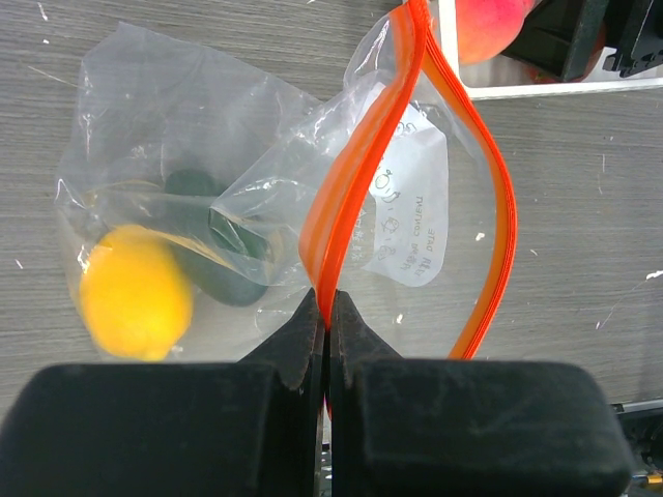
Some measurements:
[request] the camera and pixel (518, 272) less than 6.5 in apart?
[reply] no
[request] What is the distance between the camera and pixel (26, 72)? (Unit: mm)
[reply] 261 mm
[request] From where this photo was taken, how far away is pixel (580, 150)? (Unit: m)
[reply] 0.388 m
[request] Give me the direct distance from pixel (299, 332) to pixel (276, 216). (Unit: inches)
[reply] 8.3 in
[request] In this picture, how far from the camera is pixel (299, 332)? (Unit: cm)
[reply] 10.0 cm
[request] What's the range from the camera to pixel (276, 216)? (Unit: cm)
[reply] 30.4 cm
